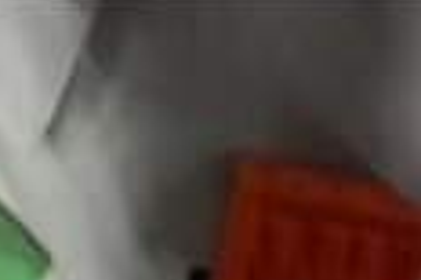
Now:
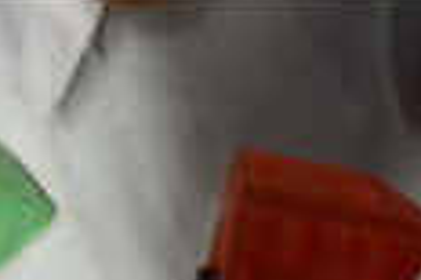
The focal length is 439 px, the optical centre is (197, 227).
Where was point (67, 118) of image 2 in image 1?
[58, 145]
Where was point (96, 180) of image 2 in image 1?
[99, 221]
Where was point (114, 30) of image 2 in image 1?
[114, 32]
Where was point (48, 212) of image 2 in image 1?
[42, 265]
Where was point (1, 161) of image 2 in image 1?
out of view
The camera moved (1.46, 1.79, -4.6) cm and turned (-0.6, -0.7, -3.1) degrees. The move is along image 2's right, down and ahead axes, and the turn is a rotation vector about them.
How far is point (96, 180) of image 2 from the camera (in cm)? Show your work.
Match in image 1: (99, 221)
Lens distortion: small
Without the rotation = (99, 221) rotated by (0.6, 0.7, 3.1) degrees = (105, 211)
Shift in y = 211 − 180 = 31 px
Pixels from centre = 211 − 227 = -16 px
Depth = (focal length × move down − pixels from centre × move ahead) ÷ shift = (439 × 1.79 − (-16) × (-4.6)) ÷ 31 = (785.81 − 73.6) ÷ 31 = 712.21 ÷ 31 = 23.0 cm
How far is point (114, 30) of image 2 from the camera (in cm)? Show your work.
Match in image 1: (114, 32)
Lens distortion: small
Without the rotation = (114, 32) rotated by (0.6, 0.7, 3.1) degrees = (130, 23)
Shift in x = 130 − 114 = 16 px
Pixels from centre = 130 − 197 = -67 px
Depth = (focal length × move right − pixels from centre × move ahead) ÷ shift = (439 × 1.46 − (-67) × (-4.6)) ÷ 16 = (640.94 − 308.2) ÷ 16 = 332.74 ÷ 16 = 20.8 cm
